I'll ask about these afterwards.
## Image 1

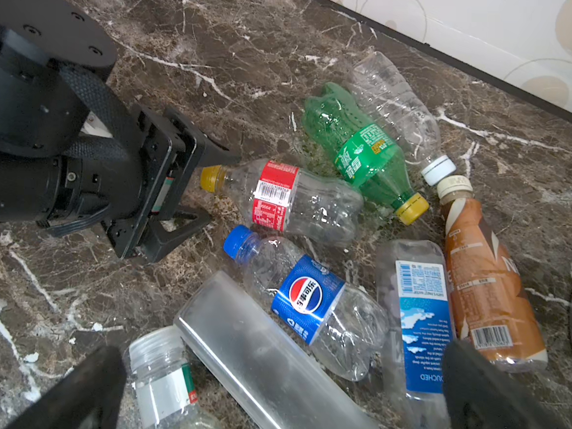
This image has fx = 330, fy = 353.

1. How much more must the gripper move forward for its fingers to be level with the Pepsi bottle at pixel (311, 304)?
13 centimetres
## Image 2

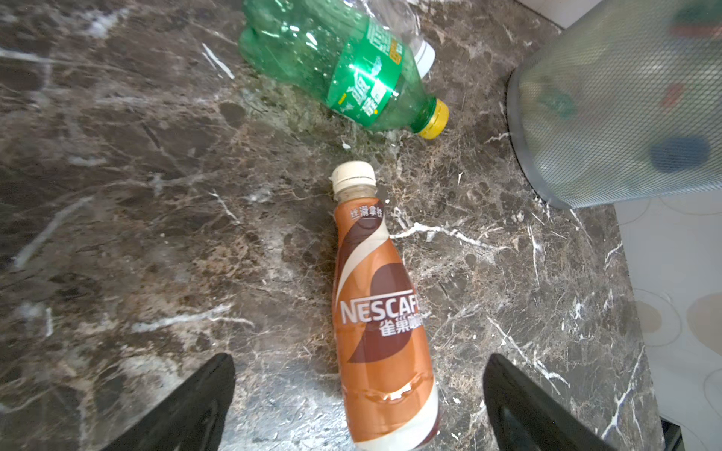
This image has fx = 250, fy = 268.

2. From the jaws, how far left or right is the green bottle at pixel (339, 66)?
1 centimetre left
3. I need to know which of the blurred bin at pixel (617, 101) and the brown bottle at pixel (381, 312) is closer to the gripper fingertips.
The brown bottle
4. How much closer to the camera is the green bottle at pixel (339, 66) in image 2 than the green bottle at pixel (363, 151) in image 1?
16 centimetres
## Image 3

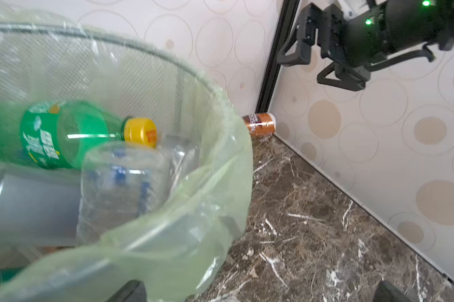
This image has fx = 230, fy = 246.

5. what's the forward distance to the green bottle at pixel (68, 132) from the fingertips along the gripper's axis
12 centimetres
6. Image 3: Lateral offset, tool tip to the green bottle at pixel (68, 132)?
16 centimetres left
